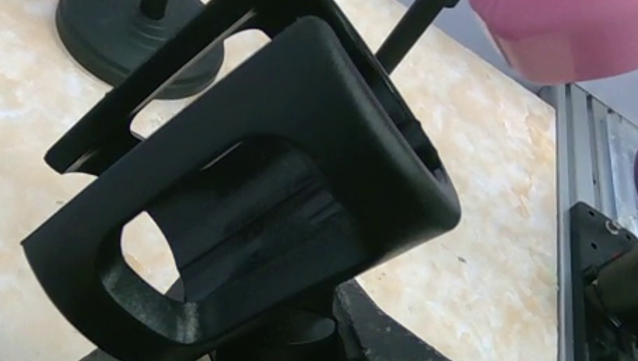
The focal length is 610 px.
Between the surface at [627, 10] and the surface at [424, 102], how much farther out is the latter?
Around 47.8 cm
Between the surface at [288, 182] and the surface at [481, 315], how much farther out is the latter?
Around 33.9 cm
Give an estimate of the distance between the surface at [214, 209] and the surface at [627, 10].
Around 4.8 cm
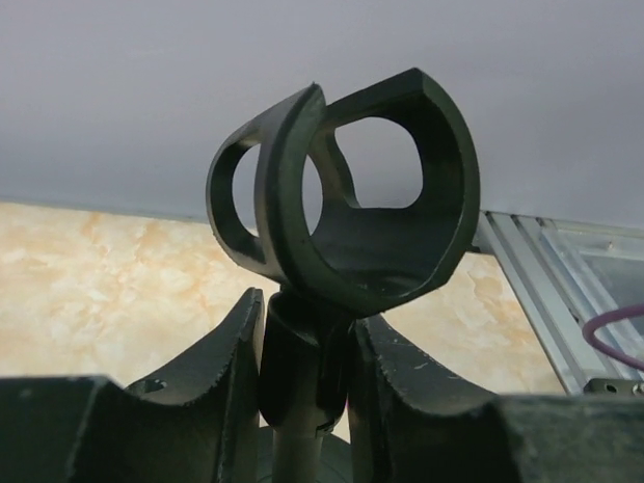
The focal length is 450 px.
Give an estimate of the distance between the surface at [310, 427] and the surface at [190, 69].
Around 34.7 cm
